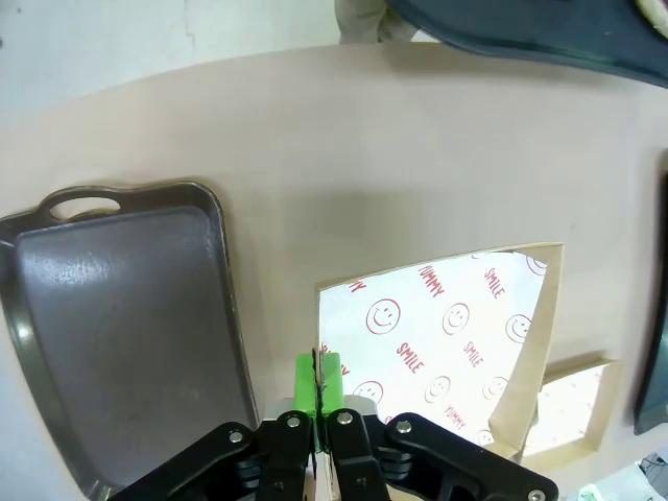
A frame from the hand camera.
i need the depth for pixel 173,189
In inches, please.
approx. 11.7 inches
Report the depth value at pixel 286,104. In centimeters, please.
approx. 30.5 centimeters
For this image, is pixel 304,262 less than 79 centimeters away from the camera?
yep
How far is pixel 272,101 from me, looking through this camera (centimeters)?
approx. 30.4 centimeters
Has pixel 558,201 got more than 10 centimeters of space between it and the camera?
yep
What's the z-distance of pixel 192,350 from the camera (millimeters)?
approx. 339 millimeters
